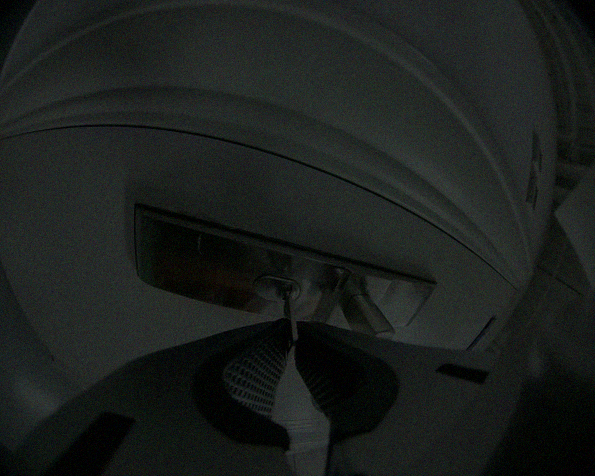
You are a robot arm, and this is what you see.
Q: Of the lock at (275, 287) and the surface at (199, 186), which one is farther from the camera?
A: lock at (275, 287)
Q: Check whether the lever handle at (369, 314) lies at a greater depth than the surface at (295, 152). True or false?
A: True
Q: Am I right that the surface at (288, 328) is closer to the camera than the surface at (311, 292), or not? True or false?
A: True
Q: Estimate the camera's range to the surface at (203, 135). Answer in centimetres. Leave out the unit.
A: 8.6
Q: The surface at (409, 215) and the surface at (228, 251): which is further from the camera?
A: surface at (409, 215)
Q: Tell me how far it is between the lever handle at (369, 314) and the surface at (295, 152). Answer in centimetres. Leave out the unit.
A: 13.8
